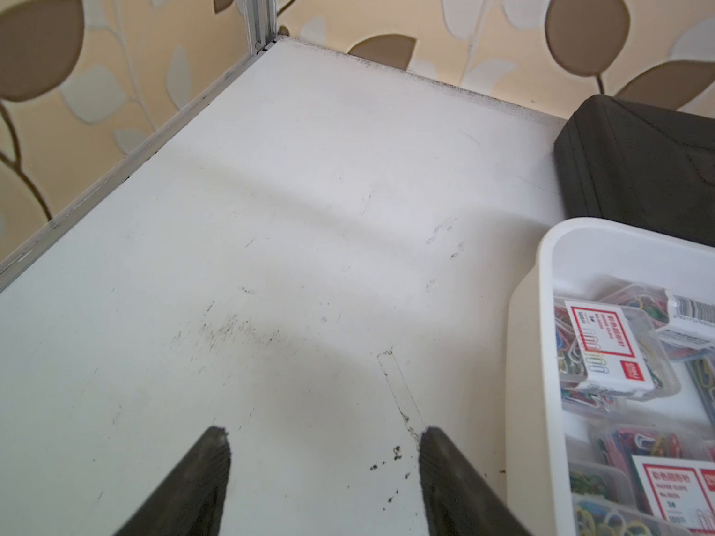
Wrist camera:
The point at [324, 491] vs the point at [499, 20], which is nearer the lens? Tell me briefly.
The point at [324, 491] is closer to the camera.

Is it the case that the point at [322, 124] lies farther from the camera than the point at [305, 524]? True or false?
True

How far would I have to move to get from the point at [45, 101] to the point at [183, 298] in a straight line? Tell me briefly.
It comes to 22 centimeters.

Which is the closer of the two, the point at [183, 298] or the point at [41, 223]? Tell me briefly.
It looks like the point at [183, 298] is nearer.

